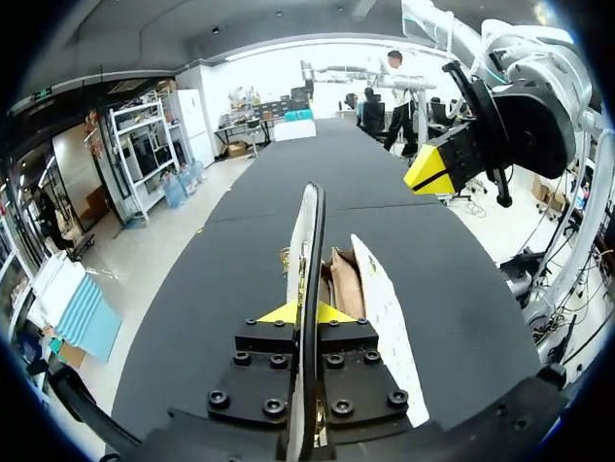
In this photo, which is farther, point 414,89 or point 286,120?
point 286,120

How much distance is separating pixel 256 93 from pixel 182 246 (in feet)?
16.037

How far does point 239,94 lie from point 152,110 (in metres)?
2.804

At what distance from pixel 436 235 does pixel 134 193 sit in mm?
3505

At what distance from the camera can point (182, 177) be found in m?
2.883

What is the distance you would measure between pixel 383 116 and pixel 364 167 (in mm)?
4160

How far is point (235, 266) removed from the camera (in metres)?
0.394

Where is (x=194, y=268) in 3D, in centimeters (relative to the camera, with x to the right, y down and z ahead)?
(-24.6, 8.3, 39.7)

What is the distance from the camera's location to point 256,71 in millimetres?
4379

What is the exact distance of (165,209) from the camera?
286.7cm

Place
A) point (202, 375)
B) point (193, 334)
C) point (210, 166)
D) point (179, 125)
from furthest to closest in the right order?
point (210, 166), point (179, 125), point (193, 334), point (202, 375)

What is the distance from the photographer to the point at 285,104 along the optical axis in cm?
461.1

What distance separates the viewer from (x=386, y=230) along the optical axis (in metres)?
0.427

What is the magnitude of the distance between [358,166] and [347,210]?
13.45 inches

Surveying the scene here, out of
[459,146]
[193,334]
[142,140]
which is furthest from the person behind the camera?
[142,140]

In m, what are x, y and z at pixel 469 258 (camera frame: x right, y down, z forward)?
(0.324, 0.055, 0.314)

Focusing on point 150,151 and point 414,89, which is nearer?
point 414,89

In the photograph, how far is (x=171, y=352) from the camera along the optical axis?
0.234m

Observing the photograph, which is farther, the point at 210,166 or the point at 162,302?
the point at 210,166

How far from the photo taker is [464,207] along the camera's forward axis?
5.916 feet

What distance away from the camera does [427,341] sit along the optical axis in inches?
8.50

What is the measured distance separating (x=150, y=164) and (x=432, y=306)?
4.058 metres

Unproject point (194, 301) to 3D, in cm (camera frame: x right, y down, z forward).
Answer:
(-20.8, 13.0, 32.4)
